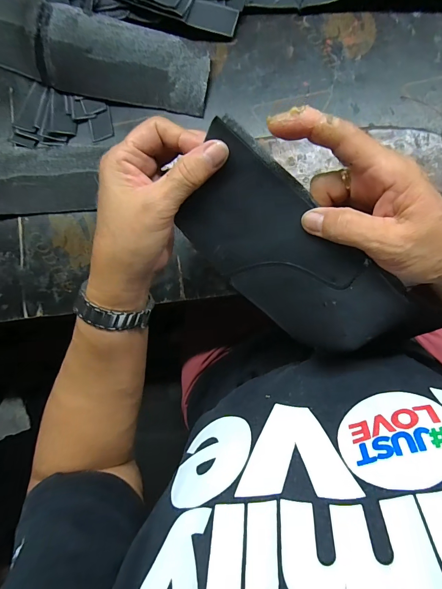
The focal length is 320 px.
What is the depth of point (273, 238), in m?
0.223
